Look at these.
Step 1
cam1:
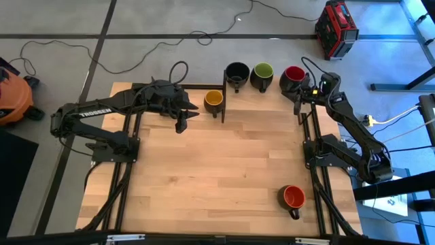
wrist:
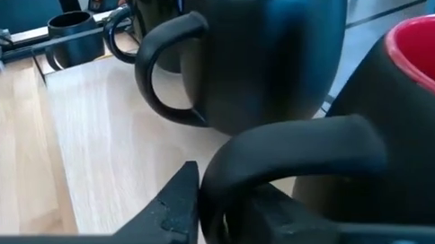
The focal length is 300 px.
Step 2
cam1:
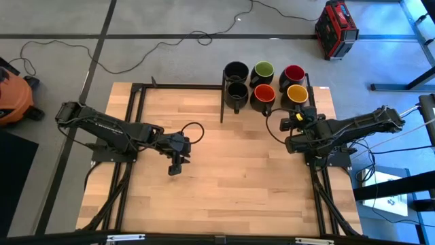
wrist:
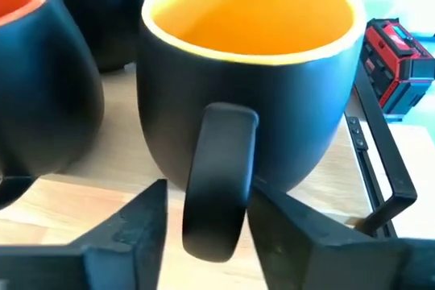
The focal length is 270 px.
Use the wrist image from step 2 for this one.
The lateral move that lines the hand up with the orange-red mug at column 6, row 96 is 9.3 cm left.
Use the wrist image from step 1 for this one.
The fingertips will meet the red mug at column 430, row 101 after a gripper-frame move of 4.7 cm right, 3.8 cm up and 3.1 cm back.
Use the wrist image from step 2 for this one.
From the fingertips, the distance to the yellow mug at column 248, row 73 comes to 4.8 cm.
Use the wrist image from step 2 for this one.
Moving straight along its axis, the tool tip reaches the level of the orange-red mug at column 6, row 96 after 2.6 cm.
